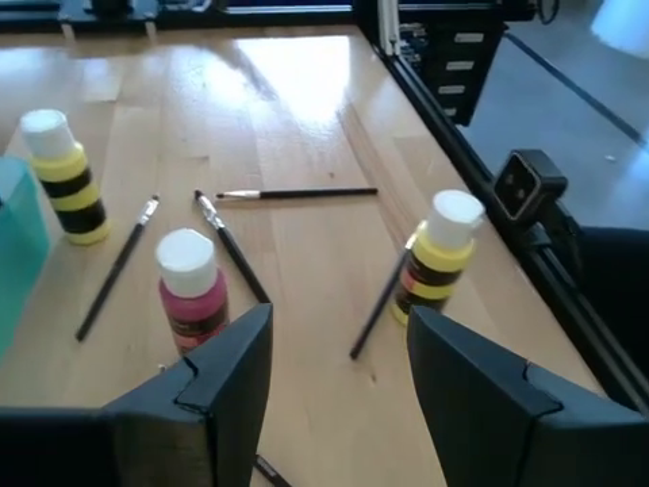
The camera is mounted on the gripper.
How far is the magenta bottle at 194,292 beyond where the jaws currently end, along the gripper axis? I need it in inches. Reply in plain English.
The axial distance from the jaws to the magenta bottle at 194,292 is 4 in.

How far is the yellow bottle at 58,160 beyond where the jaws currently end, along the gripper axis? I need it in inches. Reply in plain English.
The axial distance from the jaws to the yellow bottle at 58,160 is 7 in.

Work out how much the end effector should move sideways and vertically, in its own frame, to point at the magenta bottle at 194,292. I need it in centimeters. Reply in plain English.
The sideways and vertical offset from the gripper's axis to the magenta bottle at 194,292 is 6 cm left and 4 cm down.

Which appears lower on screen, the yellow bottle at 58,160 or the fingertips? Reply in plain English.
In the shot, the fingertips appear lower than the yellow bottle at 58,160.

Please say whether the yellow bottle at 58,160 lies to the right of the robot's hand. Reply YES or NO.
NO

